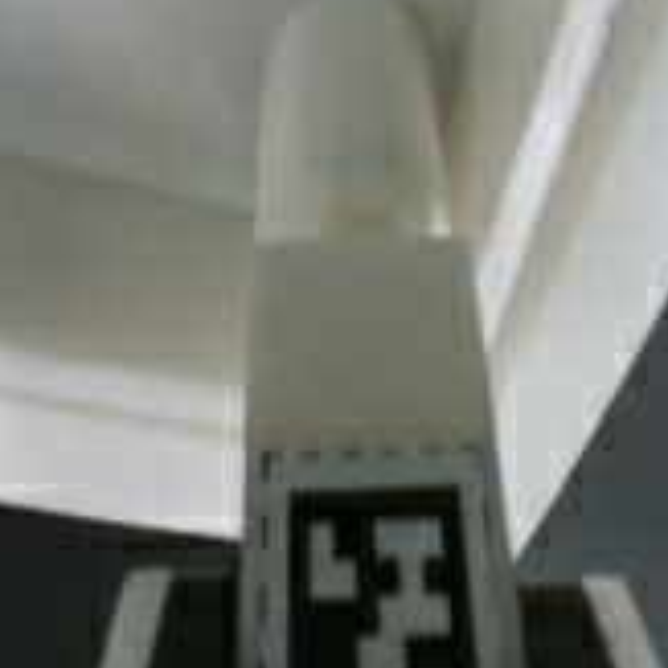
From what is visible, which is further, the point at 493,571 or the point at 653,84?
the point at 653,84

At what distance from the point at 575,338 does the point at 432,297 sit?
44 millimetres

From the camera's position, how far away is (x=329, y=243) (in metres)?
0.081

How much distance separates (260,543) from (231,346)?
5.8cm

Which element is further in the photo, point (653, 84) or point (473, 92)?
point (473, 92)

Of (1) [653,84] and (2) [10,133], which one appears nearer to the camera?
(1) [653,84]

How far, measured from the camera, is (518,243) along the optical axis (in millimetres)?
106

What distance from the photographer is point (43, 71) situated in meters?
0.118

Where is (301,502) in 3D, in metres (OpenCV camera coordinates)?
(-0.004, 0.010, 0.070)

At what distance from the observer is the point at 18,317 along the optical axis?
115 mm

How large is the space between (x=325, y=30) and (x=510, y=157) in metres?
0.033

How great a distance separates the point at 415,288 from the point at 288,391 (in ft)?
0.061

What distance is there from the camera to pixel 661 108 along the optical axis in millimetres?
91

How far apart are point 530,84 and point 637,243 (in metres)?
0.024

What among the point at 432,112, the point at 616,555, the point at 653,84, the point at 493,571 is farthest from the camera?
the point at 616,555

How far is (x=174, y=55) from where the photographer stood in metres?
0.118

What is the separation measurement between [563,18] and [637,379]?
99 mm

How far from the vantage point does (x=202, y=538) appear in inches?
7.76

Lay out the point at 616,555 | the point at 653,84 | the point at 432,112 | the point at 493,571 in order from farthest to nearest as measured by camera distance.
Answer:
1. the point at 616,555
2. the point at 432,112
3. the point at 653,84
4. the point at 493,571

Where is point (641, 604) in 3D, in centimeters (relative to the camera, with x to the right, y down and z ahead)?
(10.5, 5.2, 22.6)

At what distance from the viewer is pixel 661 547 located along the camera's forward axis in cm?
20.9

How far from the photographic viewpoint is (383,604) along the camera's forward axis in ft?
0.219

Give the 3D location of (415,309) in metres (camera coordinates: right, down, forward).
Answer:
(0.010, -0.002, 0.081)
